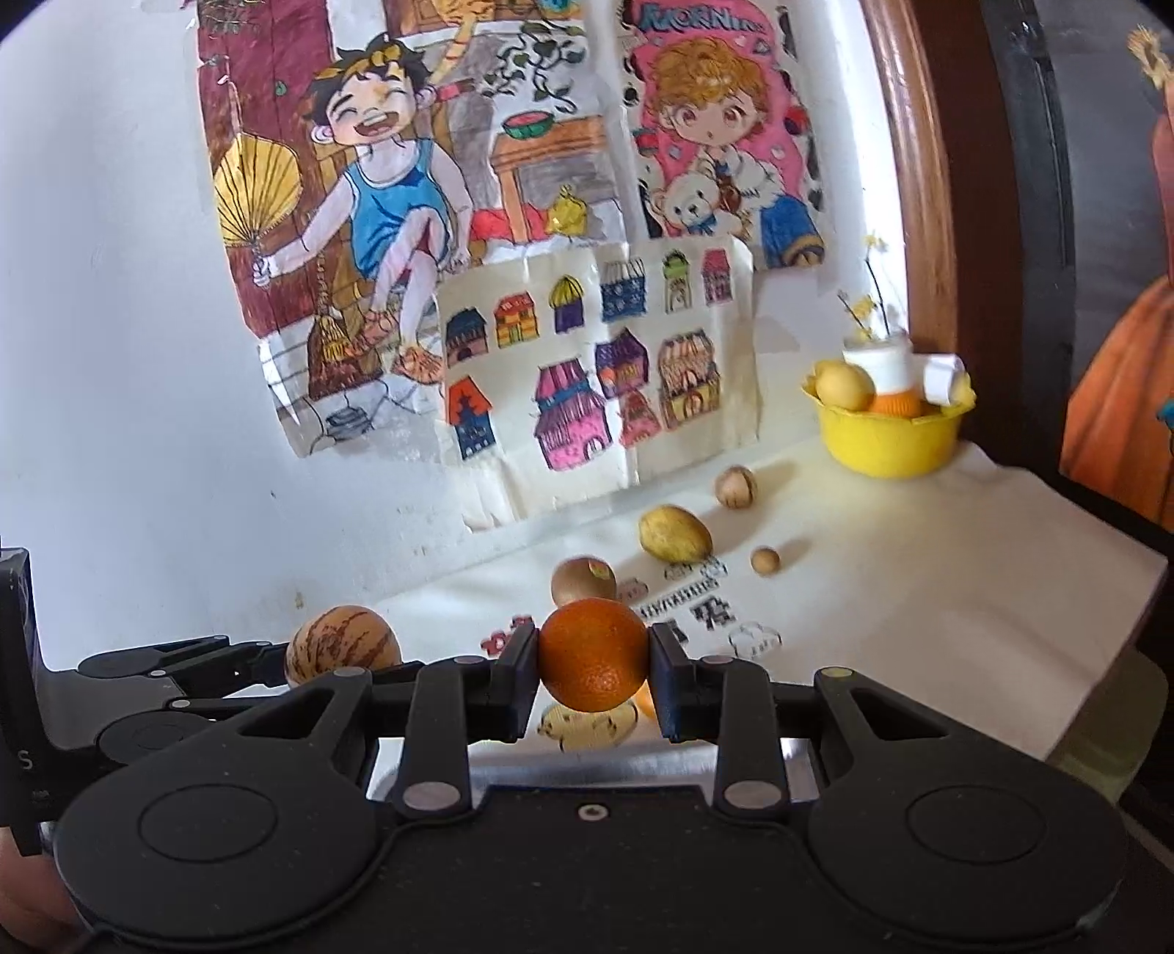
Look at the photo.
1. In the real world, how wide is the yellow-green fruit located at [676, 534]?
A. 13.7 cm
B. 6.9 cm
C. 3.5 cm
B. 6.9 cm
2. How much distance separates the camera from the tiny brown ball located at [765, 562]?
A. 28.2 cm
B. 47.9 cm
B. 47.9 cm
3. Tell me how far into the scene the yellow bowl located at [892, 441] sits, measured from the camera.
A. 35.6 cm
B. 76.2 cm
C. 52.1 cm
C. 52.1 cm
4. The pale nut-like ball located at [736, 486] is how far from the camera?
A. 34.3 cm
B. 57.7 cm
B. 57.7 cm
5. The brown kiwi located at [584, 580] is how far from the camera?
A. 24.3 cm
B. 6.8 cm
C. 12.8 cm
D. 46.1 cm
D. 46.1 cm
